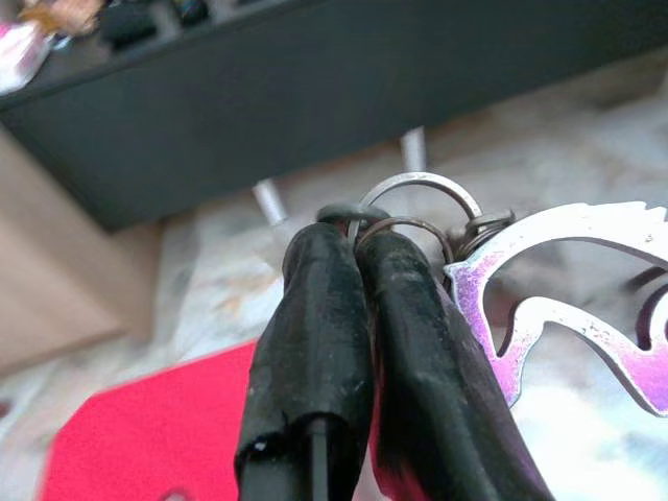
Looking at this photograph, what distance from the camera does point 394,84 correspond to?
0.866 meters

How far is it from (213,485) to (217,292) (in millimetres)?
773

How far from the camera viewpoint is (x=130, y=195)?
0.909 meters

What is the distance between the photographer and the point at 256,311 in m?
0.997

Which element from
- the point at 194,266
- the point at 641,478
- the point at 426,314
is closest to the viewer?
the point at 426,314

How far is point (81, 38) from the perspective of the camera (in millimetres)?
855

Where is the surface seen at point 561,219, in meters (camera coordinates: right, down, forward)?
(0.050, -0.006, 0.091)

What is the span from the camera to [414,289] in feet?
0.218

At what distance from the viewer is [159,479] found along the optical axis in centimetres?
33.9

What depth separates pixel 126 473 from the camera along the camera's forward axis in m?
0.350

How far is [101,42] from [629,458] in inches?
46.40

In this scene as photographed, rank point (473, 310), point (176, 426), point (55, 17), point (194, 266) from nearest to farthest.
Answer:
point (473, 310) < point (176, 426) < point (55, 17) < point (194, 266)

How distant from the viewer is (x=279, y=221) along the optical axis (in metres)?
1.175

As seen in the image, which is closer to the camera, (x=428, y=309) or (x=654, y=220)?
(x=428, y=309)

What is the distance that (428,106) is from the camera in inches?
36.01

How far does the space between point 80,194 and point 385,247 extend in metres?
0.977

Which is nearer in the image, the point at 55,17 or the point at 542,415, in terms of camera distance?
the point at 542,415

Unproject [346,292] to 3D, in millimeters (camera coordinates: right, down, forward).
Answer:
(2, 7, 62)

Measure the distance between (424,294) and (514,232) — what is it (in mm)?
38

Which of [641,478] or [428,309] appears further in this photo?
[641,478]

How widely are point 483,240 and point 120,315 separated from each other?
971 millimetres

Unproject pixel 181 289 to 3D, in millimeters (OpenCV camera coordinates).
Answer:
(-401, 115, 1105)

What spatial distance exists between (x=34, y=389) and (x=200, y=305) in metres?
0.426
